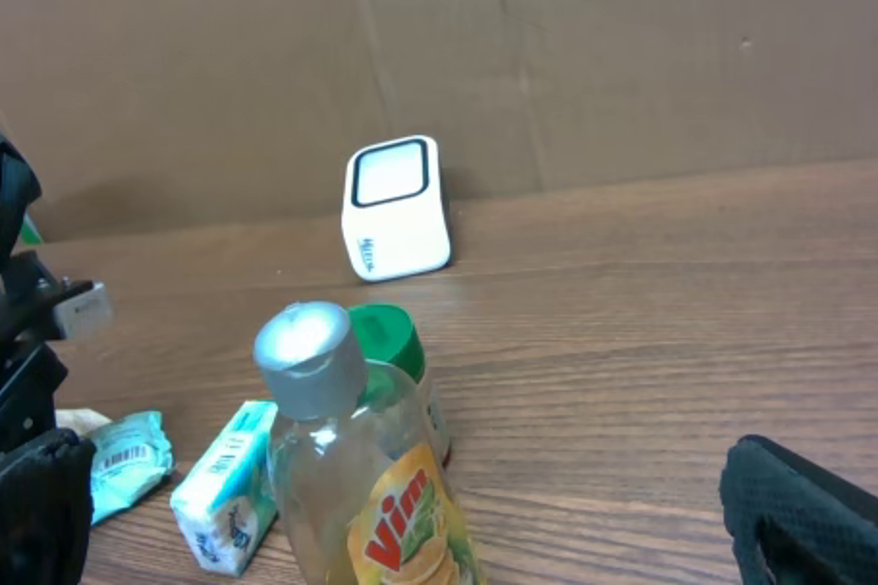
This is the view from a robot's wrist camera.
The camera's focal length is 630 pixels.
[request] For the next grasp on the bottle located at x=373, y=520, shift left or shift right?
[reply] Left, I think.
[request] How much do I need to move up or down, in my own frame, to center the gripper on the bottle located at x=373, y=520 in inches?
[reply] 3.6 in down.
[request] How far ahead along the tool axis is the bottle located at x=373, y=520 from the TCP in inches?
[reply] Still 2.7 in.
